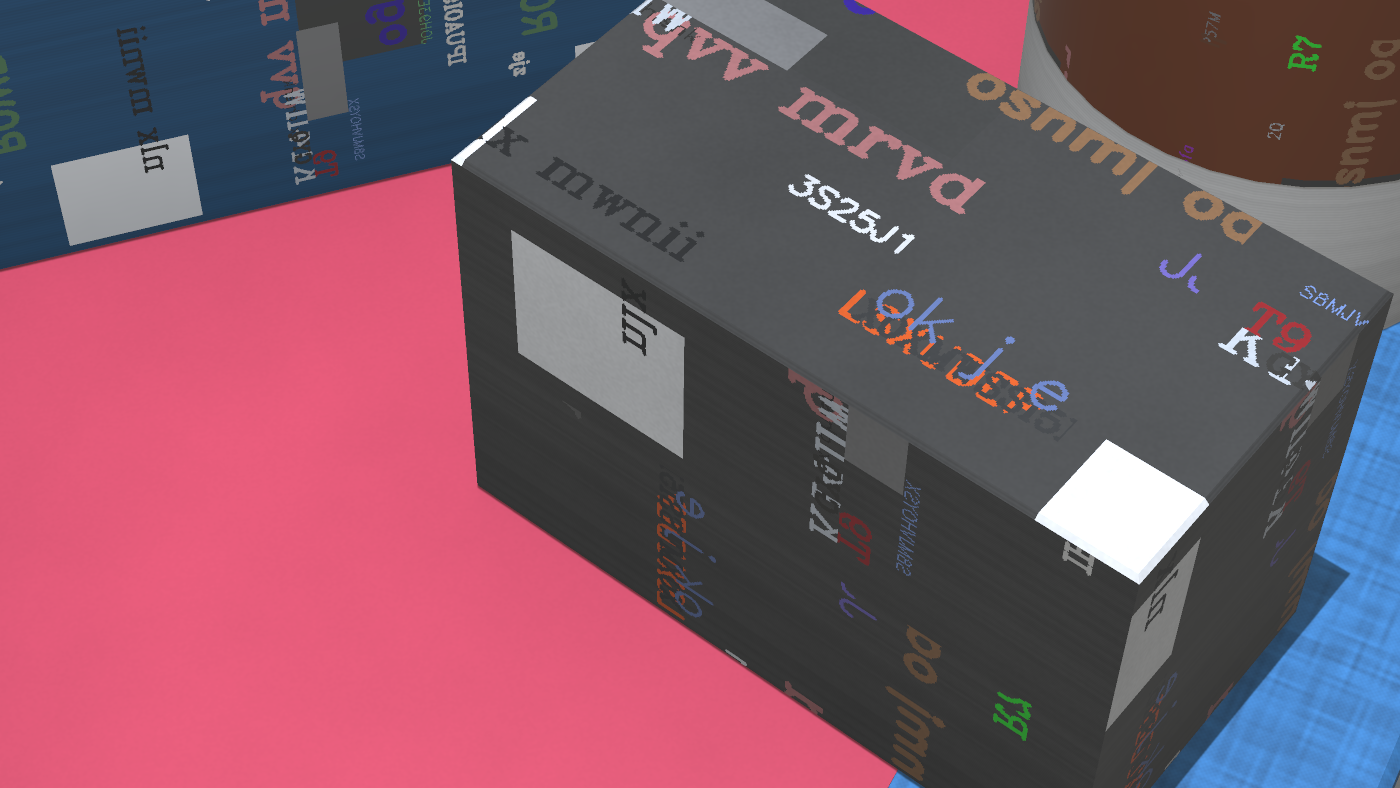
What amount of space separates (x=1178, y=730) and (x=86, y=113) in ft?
0.68

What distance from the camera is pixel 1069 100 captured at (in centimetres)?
46.9

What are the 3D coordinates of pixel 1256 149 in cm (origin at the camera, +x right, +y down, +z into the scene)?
(9.0, -4.0, 44.7)

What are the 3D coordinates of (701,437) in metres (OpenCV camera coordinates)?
(0.000, 0.006, 0.403)

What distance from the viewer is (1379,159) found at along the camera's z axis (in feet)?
1.47

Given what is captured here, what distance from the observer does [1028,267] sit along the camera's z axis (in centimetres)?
38.8

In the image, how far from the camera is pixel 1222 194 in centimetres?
45.7

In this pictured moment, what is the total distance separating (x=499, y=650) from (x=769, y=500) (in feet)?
0.20

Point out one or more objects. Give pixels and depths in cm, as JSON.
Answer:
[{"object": "box", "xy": [904, 385], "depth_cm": 37.4}]

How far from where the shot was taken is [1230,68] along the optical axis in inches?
17.18

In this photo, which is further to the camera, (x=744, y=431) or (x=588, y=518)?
(x=588, y=518)

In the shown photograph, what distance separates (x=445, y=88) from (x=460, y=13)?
1.7 cm

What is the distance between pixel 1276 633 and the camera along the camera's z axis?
17.40 inches

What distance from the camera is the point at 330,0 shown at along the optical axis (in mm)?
468

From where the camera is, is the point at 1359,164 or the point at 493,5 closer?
the point at 1359,164

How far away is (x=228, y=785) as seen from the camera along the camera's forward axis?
42.3 cm

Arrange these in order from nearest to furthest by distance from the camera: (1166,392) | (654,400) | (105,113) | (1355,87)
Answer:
1. (1166,392)
2. (654,400)
3. (1355,87)
4. (105,113)

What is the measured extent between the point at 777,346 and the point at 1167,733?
9.0 centimetres
